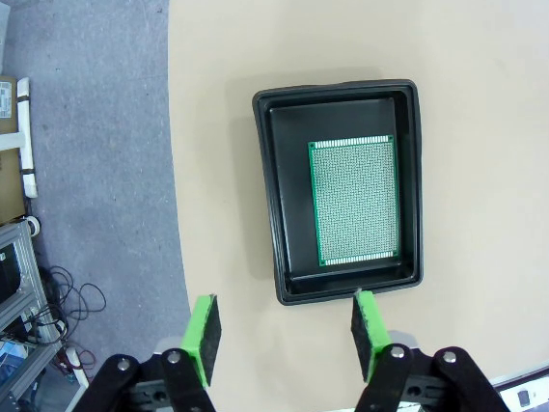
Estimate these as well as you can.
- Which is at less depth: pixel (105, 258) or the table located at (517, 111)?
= table located at (517, 111)
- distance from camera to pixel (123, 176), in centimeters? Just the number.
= 119.3
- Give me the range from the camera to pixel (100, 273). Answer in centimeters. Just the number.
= 129.4
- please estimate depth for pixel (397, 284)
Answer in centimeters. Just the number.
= 31.1
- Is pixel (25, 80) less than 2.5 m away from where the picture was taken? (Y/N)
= Y.
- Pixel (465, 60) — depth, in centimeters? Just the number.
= 28.5
